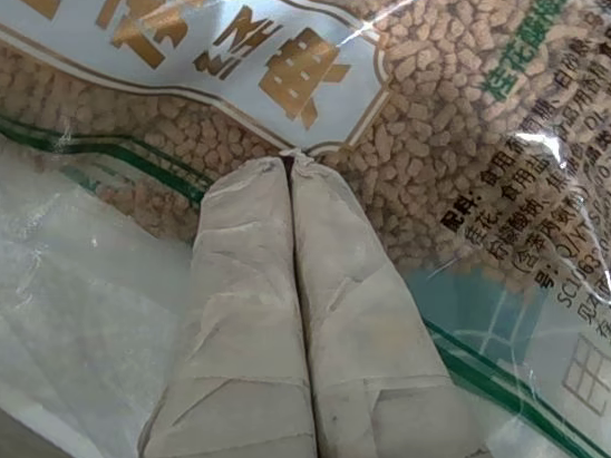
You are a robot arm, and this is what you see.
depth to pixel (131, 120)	5.1 in.
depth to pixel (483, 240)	5.8 in.
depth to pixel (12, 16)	4.6 in.
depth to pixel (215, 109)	5.2 in.
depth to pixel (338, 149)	5.4 in.
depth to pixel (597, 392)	6.2 in.
